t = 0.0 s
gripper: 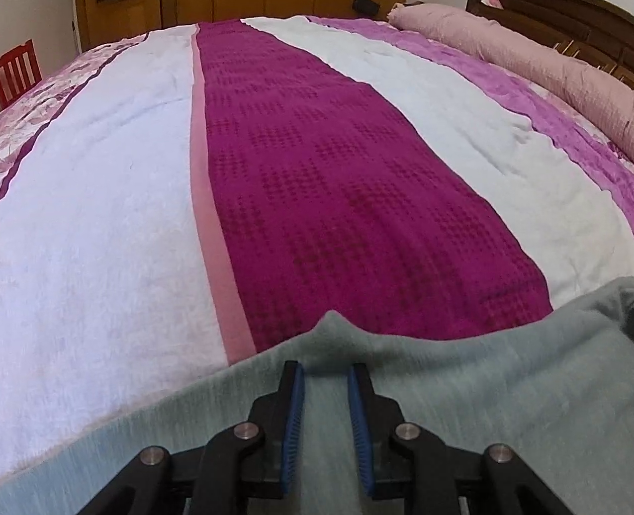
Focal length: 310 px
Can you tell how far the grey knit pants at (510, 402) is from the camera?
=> approx. 9.7 cm
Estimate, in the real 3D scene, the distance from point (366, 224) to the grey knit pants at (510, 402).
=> approx. 11.0 cm
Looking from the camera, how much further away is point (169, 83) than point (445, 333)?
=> approx. 18.1 cm
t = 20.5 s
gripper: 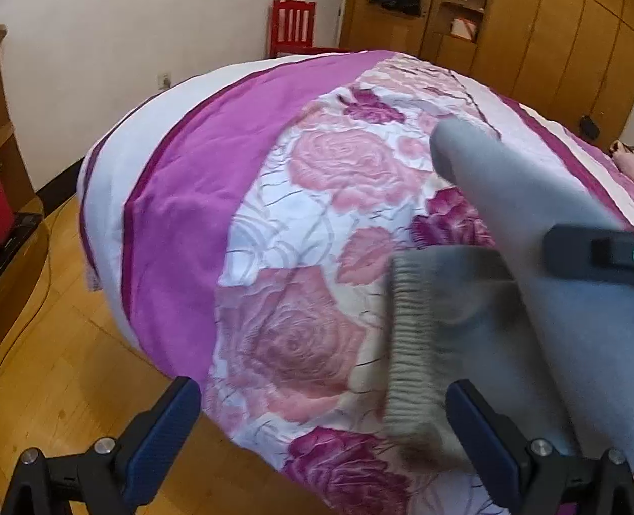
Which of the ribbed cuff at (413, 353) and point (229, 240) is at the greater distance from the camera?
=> point (229, 240)
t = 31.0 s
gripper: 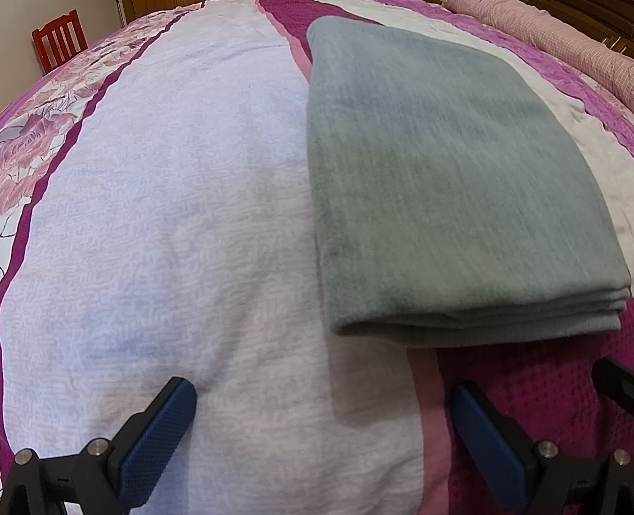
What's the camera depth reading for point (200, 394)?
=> approx. 8.9 cm
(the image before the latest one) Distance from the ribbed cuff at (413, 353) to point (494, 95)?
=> approx. 131.2 cm
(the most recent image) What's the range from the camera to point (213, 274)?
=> approx. 11.1 cm
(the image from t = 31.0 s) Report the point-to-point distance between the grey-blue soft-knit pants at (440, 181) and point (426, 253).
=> approx. 3.3 cm
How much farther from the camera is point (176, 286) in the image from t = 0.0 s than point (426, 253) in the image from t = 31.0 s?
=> 4.7 cm
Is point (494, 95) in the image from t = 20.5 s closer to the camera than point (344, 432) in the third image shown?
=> no
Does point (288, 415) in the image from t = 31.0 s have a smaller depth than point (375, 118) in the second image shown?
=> yes
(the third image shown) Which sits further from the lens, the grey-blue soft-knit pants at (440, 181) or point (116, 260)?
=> point (116, 260)
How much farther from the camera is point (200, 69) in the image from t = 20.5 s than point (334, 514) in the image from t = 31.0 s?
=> 138.5 cm
